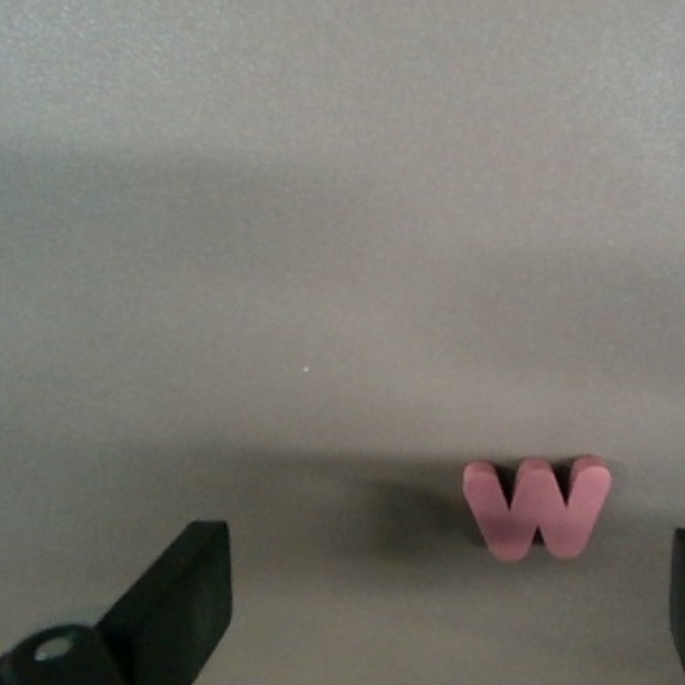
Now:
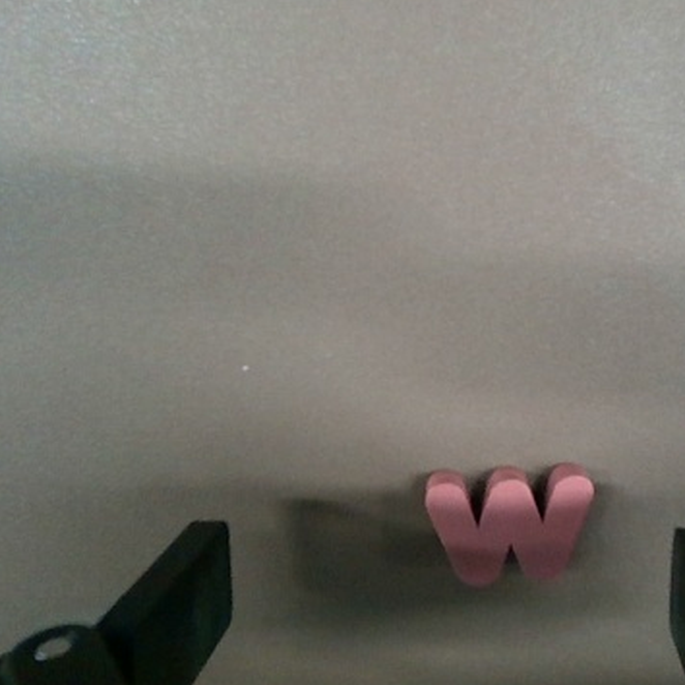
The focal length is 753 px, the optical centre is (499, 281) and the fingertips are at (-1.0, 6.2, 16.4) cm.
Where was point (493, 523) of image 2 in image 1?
[523, 507]
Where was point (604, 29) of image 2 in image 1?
[627, 74]
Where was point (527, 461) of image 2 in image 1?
[551, 452]
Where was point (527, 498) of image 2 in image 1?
[552, 485]
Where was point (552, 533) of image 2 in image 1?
[575, 517]
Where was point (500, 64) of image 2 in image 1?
[517, 91]
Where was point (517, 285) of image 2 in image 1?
[539, 293]
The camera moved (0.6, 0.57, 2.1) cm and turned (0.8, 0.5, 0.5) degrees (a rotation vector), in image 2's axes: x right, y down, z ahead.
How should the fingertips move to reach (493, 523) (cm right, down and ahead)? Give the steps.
Same point in image 1: (523, 507)
Lens distortion: small
With the camera's turn undone = (523, 507) rotated by (-0.8, -0.5, -0.5) degrees = (519, 518)
Parallax in x = 519 − 493 = 26 px
Pixels from centre = 519 − 499 = 20 px
Depth = (focal length × move right − pixels from centre × move ahead) / parallax = (753 × 0.6 − 20 × 2.1) / 26 = (451.8 − 42) / 26 = 409.8 / 26 = 15.8 cm
Right of the camera = (x − centre x) × depth / focal length = (493 − 499) × 15.8 / 753 = -0.1 cm
Down from the camera = (y − centre y) × depth / focal length = (523 − 281) × 15.8 / 753 = 5.1 cm
From the fingertips = (right, down, depth) − fingertips = (-0.1, 5.1, 15.8) − (-1.0, 6.2, 16.4) = (0.9, -1.1, -0.6) cm
Between the fingers? maybe
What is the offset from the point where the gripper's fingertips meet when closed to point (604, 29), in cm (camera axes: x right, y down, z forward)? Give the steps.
Same point in image 1: (627, 74)
Lens distortion: small
With the camera's turn undone = (627, 74) rotated by (-0.8, -0.5, -0.5) degrees = (618, 84)
Parallax in y = 84 − 29 = 55 px
Pixels from centre = 84 − 281 = -197 px
Depth = (focal length × move down − pixels from centre × move ahead) / parallax = (753 × 0.57 − (-197) × 2.1) / 55 = (429.21 − (-413.7)) / 55 = 842.91 / 55 = 15.3 cm
Right of the camera = (x − centre x) × depth / focal length = (604 − 499) × 15.3 / 753 = 2.1 cm
Down from the camera = (y − centre y) × depth / focal length = (29 − 281) × 15.3 / 753 = -5.1 cm
From the fingertips = (right, down, depth) − fingertips = (2.1, -5.1, 15.3) − (-1.0, 6.2, 16.4) = (3.1, -11.3, -1.1) cm
Between the fingers? no
